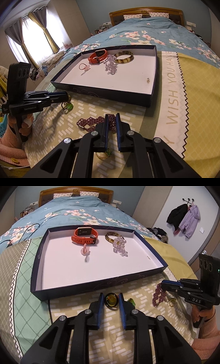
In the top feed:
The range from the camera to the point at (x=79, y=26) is 210 cm.
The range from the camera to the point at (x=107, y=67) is 23 cm.
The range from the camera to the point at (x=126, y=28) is 81 cm.
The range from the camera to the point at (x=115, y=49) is 27 cm.
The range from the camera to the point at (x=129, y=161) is 8 cm.
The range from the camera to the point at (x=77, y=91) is 20 cm.
